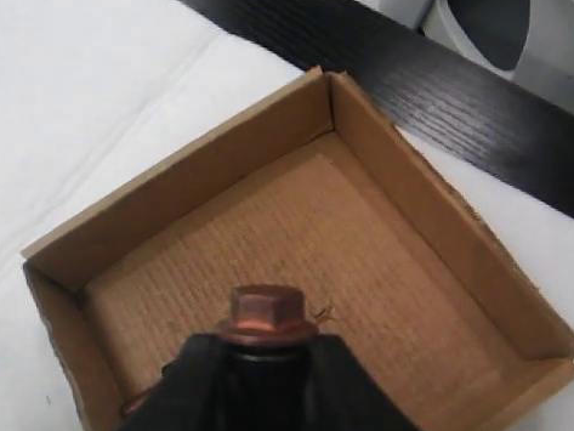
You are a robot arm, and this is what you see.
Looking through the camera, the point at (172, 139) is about 30.4 cm away.
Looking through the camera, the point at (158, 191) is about 25.8 cm away.
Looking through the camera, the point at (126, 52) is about 33.0 cm away.
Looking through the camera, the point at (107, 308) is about 27.1 cm away.
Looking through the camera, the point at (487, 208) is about 27.6 cm away.
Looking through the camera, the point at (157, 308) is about 26.8 cm away.
